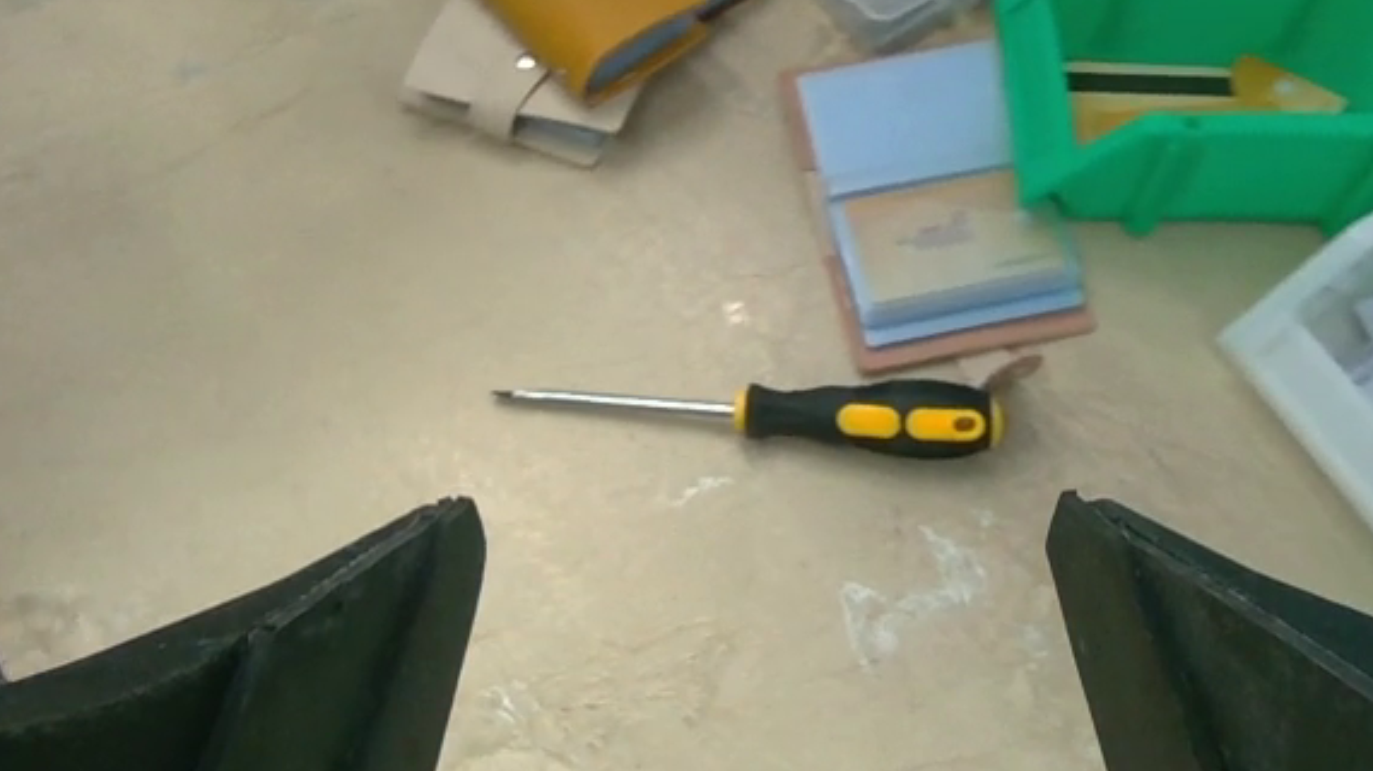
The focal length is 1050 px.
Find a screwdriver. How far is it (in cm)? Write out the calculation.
Pixel: (909, 418)
Endpoints: (509, 390), (1002, 425)
Size in pixels = √((1002 − 509)² + (425 − 390)²) = 494 px
Real size ≈ 19.6 cm
Distance from the camera = focal length × real size ÷ size in pixels = 1050 × 19.6 ÷ 494 = 41.7 cm
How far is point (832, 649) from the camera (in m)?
0.380
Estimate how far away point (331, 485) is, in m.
0.409
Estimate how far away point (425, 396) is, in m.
0.428
